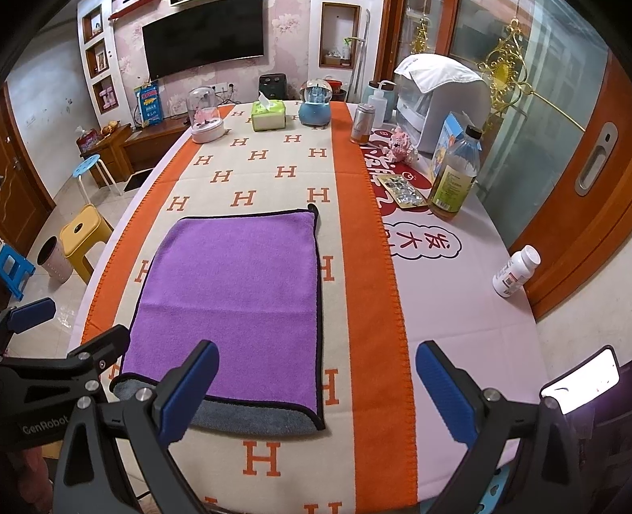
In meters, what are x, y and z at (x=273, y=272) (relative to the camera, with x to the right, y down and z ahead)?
(-0.062, 0.022, 0.359)

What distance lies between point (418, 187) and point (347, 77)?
174.1cm

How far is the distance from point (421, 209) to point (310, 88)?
19.21 inches

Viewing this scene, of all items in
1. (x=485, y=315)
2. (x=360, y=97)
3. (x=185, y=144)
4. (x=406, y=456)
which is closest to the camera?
(x=406, y=456)

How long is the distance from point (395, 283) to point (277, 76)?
6.447 ft

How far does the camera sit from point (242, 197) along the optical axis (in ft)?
1.536

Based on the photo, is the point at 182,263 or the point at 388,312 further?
the point at 182,263

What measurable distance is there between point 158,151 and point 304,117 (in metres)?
1.876

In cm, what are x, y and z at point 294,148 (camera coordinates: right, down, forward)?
(-5.5, -28.2, 59.4)

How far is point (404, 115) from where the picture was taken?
62.7 centimetres

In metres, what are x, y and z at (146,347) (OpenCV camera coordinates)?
(-0.244, 0.125, 0.274)

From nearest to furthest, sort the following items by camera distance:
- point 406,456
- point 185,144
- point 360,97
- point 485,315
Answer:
point 406,456 → point 485,315 → point 185,144 → point 360,97

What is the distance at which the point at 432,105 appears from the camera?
49.2 centimetres

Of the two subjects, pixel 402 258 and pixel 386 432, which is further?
pixel 402 258

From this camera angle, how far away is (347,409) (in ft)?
0.820

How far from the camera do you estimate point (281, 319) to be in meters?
0.315

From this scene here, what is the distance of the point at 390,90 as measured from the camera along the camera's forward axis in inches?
25.13

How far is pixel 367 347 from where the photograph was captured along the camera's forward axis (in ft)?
0.982

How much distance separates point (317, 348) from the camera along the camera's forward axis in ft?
0.964

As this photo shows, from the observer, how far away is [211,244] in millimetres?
387

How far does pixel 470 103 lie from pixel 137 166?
2.630 meters

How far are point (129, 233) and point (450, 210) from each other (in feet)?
2.184

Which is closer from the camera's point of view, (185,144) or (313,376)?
(313,376)
